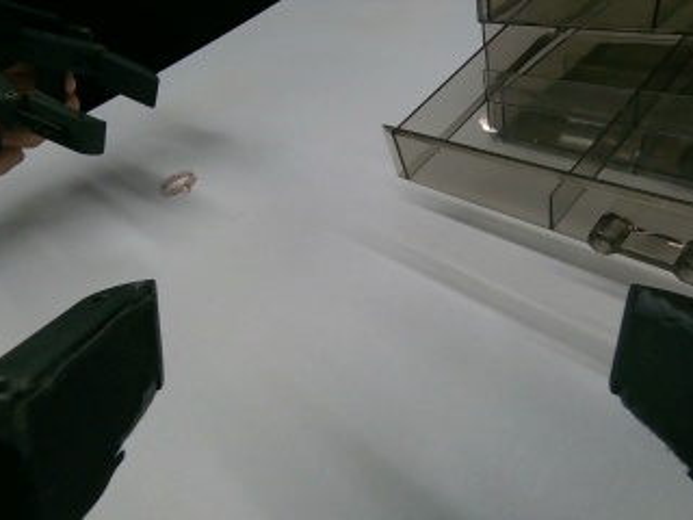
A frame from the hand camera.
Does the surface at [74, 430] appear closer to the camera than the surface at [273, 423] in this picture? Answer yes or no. Yes
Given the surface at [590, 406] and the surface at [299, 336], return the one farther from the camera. surface at [299, 336]
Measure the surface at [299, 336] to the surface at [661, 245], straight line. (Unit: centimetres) 14.2
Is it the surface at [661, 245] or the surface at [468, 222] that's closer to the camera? surface at [661, 245]
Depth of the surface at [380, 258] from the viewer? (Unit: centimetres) 23.4
